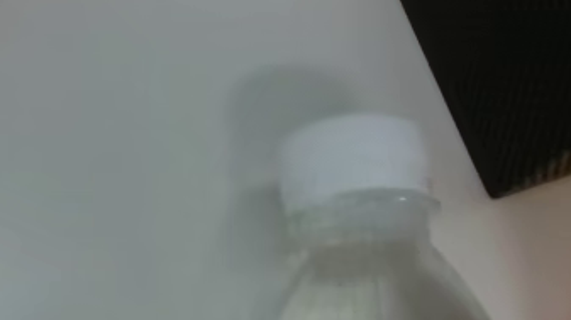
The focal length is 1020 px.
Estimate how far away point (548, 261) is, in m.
0.25
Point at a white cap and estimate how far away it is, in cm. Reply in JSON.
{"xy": [348, 153], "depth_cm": 21.2}
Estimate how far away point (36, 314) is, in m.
0.23
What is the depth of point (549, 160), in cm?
22.9
